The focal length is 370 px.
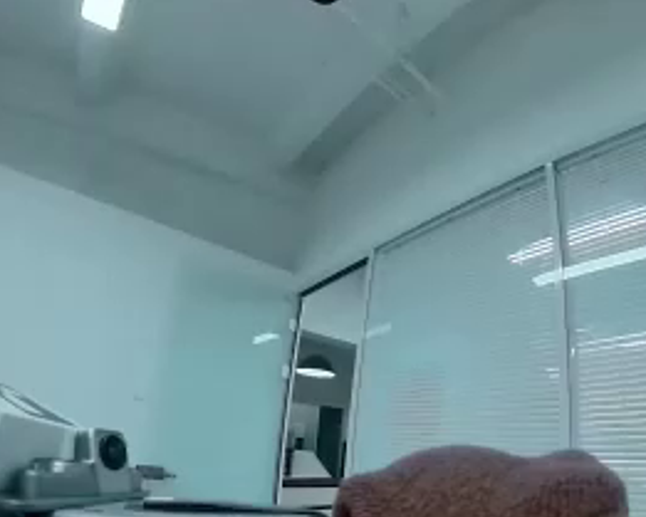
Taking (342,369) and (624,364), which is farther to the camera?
(342,369)

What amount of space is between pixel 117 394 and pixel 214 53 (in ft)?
6.06

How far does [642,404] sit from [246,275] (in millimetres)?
2106

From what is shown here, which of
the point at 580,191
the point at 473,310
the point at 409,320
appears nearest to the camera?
the point at 580,191

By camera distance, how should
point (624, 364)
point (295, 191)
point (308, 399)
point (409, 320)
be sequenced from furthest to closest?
point (295, 191), point (308, 399), point (409, 320), point (624, 364)

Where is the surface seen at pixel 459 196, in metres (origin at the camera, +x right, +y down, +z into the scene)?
(0.506, -0.253, 1.391)

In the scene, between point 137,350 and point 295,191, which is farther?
point 295,191

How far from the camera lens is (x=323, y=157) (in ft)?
8.74

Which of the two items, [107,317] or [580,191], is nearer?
[580,191]

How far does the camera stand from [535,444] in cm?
78.4

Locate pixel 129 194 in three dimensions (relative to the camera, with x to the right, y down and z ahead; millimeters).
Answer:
(-1097, -382, 2202)

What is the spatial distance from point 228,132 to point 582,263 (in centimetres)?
232.7

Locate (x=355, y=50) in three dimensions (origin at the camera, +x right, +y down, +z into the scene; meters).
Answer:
(0.112, -1.070, 1.906)

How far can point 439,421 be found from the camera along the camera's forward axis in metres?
1.10

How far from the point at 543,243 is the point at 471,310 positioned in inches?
12.85

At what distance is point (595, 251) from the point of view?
0.85m

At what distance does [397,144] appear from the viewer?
77.53 inches

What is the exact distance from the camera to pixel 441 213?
145.1 cm

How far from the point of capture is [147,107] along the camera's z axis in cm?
242.1

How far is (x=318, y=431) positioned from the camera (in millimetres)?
2112

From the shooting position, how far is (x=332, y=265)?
82.42 inches

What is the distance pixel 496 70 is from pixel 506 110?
0.956ft

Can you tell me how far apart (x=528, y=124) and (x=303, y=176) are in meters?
1.75
